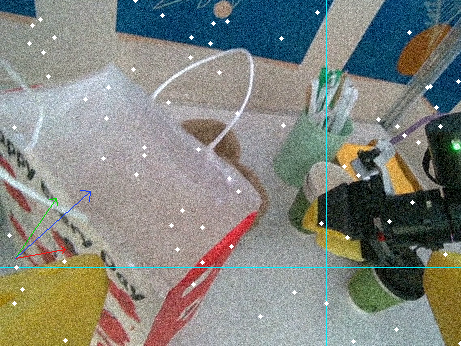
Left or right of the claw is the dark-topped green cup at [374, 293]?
That's right.
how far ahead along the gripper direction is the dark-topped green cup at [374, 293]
I'd say 10.3 in.
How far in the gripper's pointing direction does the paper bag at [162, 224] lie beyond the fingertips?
The paper bag at [162, 224]: 9.4 in.
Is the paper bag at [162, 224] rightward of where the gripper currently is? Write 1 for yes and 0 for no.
0
